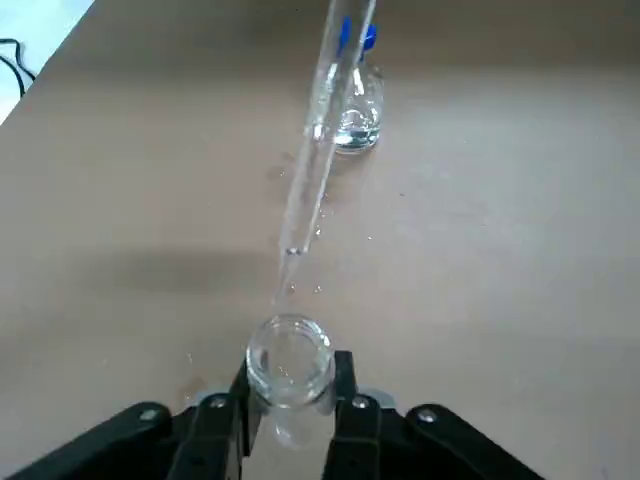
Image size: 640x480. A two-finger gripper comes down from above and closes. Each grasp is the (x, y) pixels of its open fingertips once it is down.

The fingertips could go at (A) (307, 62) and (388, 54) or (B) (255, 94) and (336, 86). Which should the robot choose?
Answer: A

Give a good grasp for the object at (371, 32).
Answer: [[302, 69], [395, 54]]

